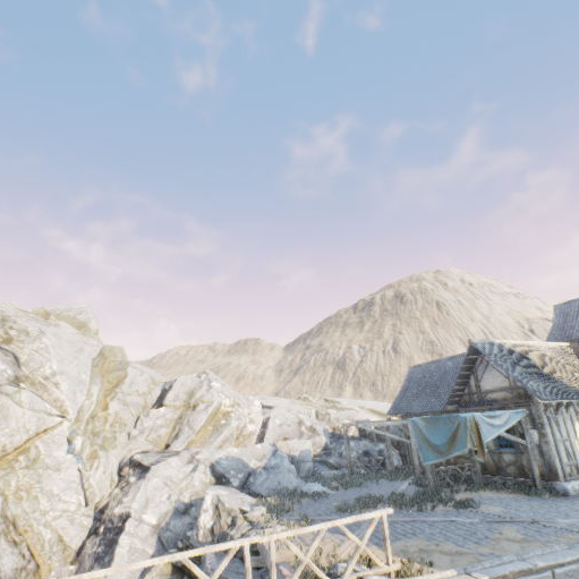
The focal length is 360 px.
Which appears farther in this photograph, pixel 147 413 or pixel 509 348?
pixel 147 413

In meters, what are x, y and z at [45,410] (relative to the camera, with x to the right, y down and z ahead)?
(-12.20, 6.16, 18.11)

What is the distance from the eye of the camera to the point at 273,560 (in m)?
6.30

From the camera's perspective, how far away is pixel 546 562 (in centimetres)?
727

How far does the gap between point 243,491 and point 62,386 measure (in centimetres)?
1124

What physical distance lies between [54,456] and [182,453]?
5.94 m

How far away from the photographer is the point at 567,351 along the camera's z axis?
19301 mm

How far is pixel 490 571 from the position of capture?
704 cm

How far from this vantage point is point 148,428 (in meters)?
21.5

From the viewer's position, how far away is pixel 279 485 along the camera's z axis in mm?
17560

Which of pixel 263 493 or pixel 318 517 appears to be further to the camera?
pixel 263 493

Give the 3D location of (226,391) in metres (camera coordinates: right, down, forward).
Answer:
(-4.53, 7.41, 25.78)

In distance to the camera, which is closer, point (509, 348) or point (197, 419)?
point (509, 348)

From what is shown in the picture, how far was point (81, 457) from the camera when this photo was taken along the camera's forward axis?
58.8 feet

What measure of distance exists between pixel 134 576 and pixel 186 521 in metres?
2.77

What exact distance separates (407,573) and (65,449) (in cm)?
1704

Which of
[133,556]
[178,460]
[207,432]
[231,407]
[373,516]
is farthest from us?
[231,407]

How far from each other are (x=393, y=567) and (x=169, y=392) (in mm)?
20322

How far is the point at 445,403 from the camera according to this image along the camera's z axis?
1805cm

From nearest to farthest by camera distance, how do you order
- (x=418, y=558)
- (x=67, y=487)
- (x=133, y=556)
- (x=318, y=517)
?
(x=418, y=558) < (x=318, y=517) < (x=133, y=556) < (x=67, y=487)

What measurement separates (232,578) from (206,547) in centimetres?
643

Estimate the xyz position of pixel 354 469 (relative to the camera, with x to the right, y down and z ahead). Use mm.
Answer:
(4031, 11311, 22161)

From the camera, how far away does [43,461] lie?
16679mm
